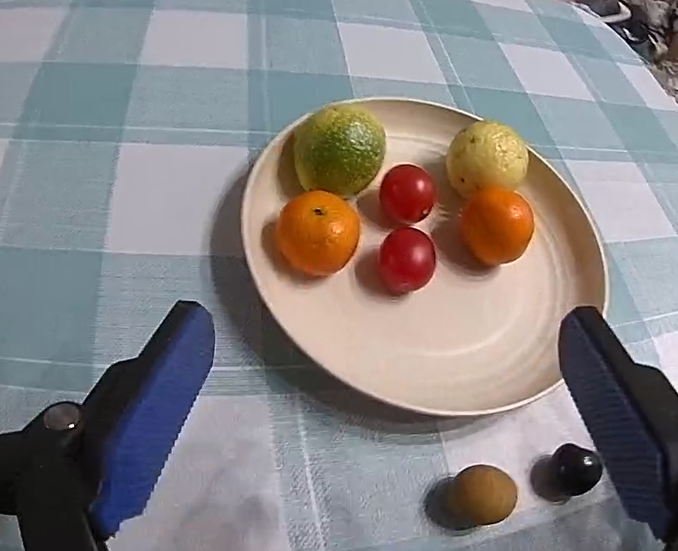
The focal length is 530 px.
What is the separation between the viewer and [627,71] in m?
0.509

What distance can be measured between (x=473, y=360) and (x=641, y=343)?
127 millimetres

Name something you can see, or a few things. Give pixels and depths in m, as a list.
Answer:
- green citrus (341,151): 0.284 m
- cream plate (470,360): 0.281 m
- yellow citrus (487,157): 0.304 m

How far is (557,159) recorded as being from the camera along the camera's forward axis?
0.391 metres

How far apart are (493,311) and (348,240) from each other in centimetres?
9.7

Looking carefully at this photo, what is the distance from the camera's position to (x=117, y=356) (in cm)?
24.6

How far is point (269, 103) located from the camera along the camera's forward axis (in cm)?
36.1

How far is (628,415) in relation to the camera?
3.10 inches

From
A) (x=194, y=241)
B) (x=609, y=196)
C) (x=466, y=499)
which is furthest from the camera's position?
(x=609, y=196)

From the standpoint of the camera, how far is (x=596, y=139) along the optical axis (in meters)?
0.420

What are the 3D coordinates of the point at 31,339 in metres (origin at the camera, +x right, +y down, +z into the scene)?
(-0.156, 0.040, 0.238)

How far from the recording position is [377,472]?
243 millimetres

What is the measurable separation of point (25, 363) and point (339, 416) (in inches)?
6.24

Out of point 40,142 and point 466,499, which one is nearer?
point 466,499

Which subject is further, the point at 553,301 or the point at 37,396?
the point at 553,301

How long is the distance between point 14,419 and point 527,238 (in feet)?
0.954

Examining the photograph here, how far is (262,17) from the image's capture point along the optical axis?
0.416 m

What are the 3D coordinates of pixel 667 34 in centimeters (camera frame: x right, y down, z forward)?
(125.1, -86.7, 157.9)
